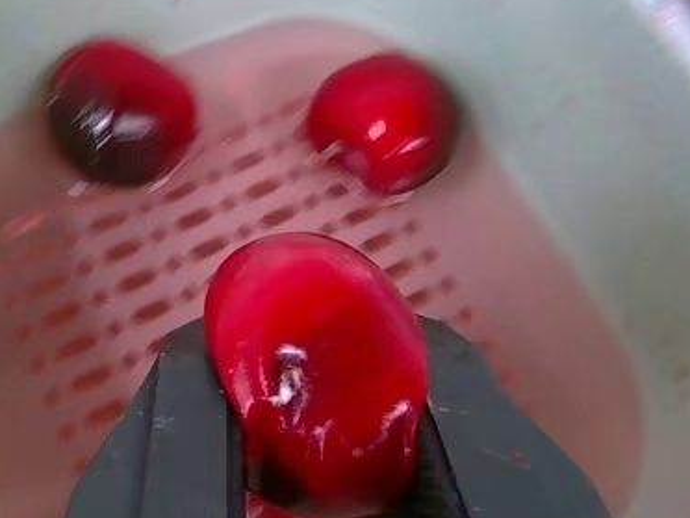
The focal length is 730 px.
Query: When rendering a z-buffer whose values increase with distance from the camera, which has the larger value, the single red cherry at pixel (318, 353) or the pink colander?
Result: the pink colander
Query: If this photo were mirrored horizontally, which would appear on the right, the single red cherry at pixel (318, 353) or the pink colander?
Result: the pink colander
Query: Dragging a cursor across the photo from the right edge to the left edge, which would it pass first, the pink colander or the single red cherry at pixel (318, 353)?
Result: the single red cherry
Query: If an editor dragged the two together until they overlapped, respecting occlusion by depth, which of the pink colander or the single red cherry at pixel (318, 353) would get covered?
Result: the pink colander
